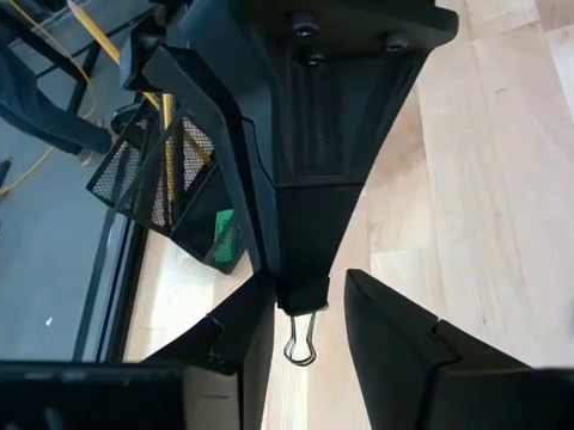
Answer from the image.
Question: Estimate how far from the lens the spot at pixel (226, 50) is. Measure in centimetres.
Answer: 8.5 cm

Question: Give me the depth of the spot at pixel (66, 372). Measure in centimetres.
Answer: 3.4 cm

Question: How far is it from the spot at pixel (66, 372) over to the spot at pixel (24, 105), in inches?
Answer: 79.2 in

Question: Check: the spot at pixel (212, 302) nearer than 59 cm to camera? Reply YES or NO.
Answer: YES

